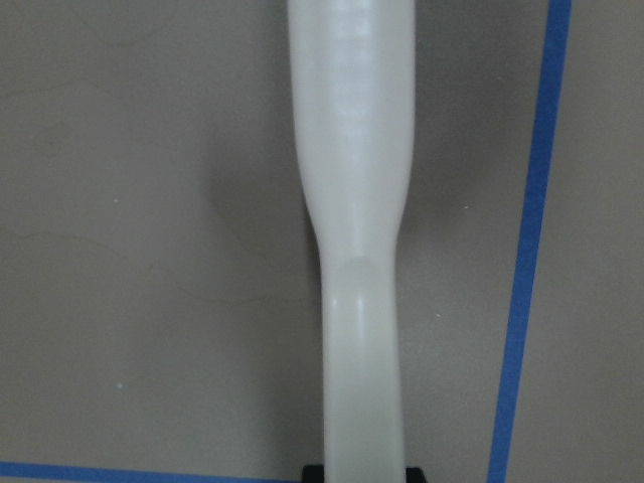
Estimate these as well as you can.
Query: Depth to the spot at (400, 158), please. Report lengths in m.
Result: The camera is 0.131 m from the spot at (400, 158).
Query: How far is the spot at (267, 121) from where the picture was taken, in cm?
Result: It's roughly 22.0 cm from the lens.
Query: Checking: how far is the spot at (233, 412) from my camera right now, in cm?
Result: The depth is 25.6 cm.
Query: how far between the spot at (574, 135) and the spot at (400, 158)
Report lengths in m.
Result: Straight line: 0.128 m.
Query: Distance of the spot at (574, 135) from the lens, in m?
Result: 0.214 m from the camera.
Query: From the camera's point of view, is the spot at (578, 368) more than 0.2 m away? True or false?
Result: True.
